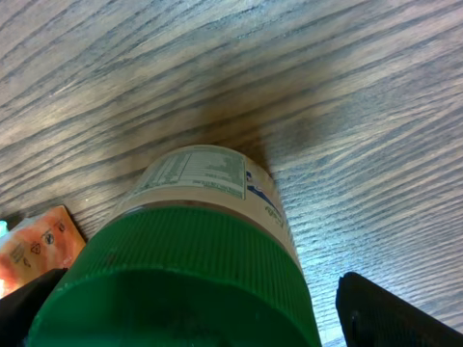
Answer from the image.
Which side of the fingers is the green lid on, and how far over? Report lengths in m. left by 0.004 m
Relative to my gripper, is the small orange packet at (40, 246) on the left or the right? left
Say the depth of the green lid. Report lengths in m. 0.061 m
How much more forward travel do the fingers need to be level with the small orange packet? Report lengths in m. 0.033 m
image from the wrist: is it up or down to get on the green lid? up
